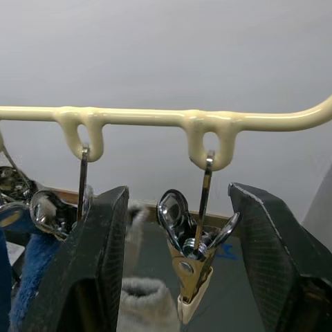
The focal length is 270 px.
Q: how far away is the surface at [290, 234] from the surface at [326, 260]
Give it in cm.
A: 0.9
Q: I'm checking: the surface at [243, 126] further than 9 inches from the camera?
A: no
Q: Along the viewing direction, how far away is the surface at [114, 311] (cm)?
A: 7.4
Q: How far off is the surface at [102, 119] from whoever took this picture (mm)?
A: 105
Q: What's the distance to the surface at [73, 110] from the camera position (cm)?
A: 11.1
